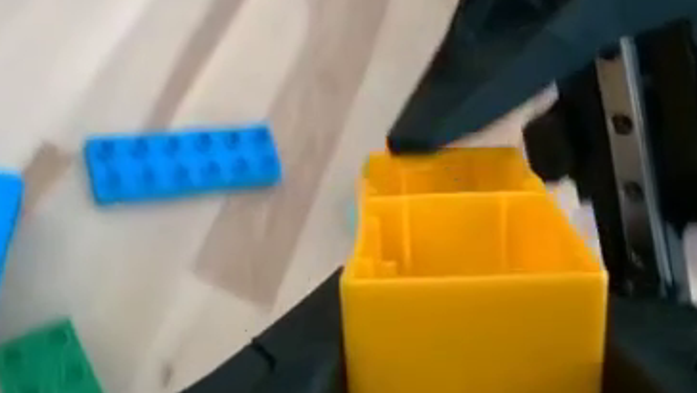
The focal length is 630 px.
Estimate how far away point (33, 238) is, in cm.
27.6
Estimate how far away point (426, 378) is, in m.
0.07
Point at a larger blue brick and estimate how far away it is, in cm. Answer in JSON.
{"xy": [211, 160], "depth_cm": 32.4}
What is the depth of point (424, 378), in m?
0.07
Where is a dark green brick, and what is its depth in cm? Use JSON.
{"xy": [41, 367], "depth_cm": 24.2}
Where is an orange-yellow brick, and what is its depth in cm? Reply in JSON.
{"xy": [525, 332], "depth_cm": 7.3}
